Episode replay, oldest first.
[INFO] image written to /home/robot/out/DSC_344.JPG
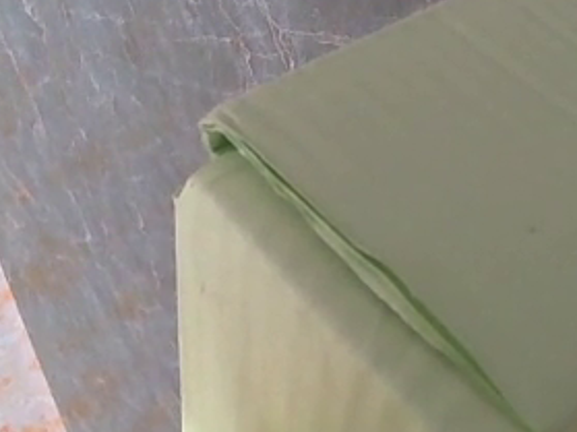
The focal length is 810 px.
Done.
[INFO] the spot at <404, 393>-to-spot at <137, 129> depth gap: 253 mm.
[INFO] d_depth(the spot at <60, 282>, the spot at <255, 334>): 407 mm.
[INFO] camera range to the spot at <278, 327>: 75 mm.
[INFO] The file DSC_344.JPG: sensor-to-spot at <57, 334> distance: 546 mm.
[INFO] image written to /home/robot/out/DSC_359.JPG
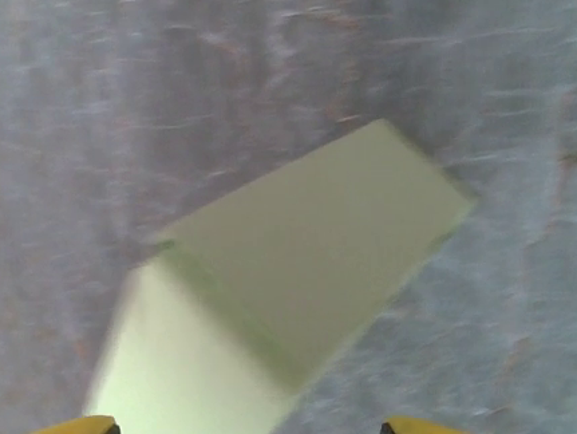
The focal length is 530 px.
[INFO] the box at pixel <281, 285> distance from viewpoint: 112 mm.
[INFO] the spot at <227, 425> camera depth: 114 mm.
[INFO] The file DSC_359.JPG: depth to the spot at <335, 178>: 142 mm.
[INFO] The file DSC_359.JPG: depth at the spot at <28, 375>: 420 mm.
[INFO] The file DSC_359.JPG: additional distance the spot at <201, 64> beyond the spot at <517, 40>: 58 mm.
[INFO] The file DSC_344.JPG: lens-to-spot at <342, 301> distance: 69 mm.
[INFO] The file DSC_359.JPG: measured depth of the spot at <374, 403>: 222 mm.
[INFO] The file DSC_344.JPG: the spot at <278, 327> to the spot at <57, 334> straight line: 497 mm.
